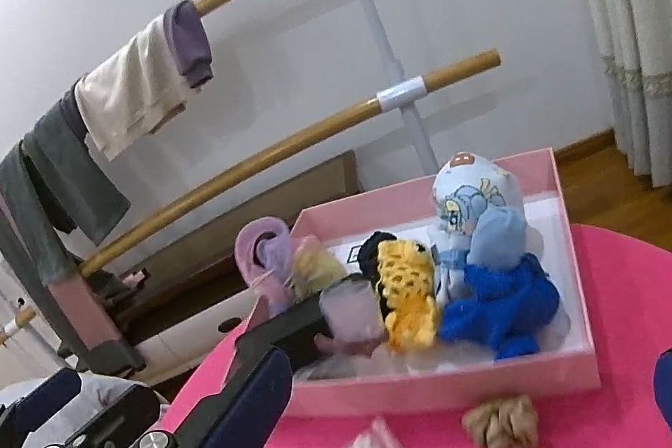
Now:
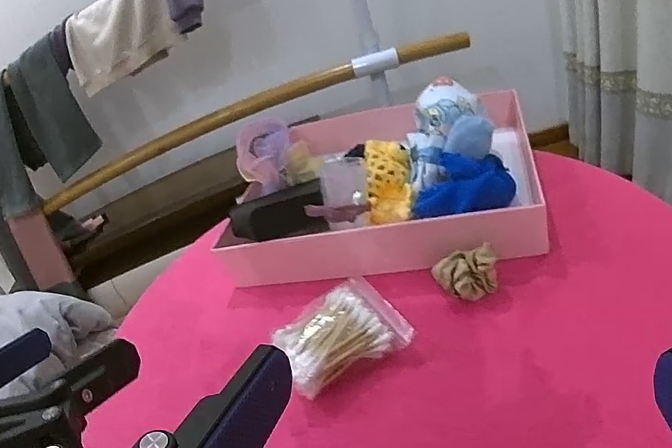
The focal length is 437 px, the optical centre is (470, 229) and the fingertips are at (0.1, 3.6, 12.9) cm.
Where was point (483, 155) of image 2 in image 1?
[515, 263]
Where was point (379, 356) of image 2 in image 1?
out of view
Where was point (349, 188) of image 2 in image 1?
[359, 320]
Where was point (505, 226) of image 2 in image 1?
[546, 375]
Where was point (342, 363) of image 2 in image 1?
out of view
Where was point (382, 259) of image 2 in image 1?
[406, 400]
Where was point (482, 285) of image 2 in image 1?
[520, 443]
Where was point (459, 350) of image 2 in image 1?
out of view
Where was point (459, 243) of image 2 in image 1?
[492, 392]
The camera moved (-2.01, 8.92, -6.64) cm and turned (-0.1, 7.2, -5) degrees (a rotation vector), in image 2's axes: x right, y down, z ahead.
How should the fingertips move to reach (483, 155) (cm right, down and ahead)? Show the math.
Match in image 1: (515, 263)
Lens distortion: small
Corrected for the turn = (515, 263) rotated by (0.1, -7.2, 5) degrees = (457, 263)
Parallax in y = 263 - 155 = 108 px
Pixels from centre = 263 - 229 = 34 px
Depth = (focal length * move down - pixels from centre * move ahead) / parallax = (437 * 8.92 - 34 * (-6.64)) / 108 = (3898.04 - (-225.76)) / 108 = 4123.8 / 108 = 38.2 cm
Right of the camera = (x - centre x) * depth / focal length = (483 - 470) * 38.2 / 437 = 1.1 cm
Down from the camera = (y - centre y) * depth / focal length = (155 - 229) * 38.2 / 437 = -6.5 cm
Offset = (right, down, depth) - fingertips = (1.1, -6.5, 38.2) - (0.1, 3.6, 12.9) = (1.0, -10.1, 25.3) cm
Is that point where the fingertips would close? no
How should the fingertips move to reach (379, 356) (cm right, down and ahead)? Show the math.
Match in image 1: out of view, so can't triangulate
Depth: about 27.3 cm
Right of the camera: about -5.9 cm
Down from the camera: about 8.3 cm
Offset = (right, down, depth) - fingertips = (-5.9, 8.3, 27.3) - (0.1, 3.6, 12.9) = (-6.0, 4.7, 14.4) cm
Is that point where the fingertips would close? no
